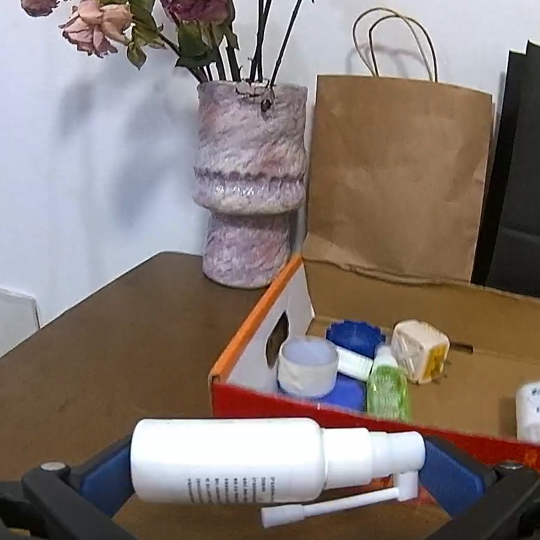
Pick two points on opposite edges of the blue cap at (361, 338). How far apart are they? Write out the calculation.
True size ≈ 5.2 cm
Edge pixels: (329, 326), (380, 345)
Size in pixels = sqrt((380 - 329)^2 + (345 - 326)^2) = 54 px
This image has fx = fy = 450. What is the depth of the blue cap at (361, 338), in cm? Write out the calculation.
Distance = focal length * true size / size in pixels = 450 * 5.2 / 54 = 43.3 cm
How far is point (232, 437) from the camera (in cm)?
12.5
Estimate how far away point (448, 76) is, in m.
0.448
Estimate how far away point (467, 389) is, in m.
0.378
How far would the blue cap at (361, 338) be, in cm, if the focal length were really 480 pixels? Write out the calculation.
Distance = focal length * true size / size in pixels = 480 * 5.2 / 54 = 46.2 cm
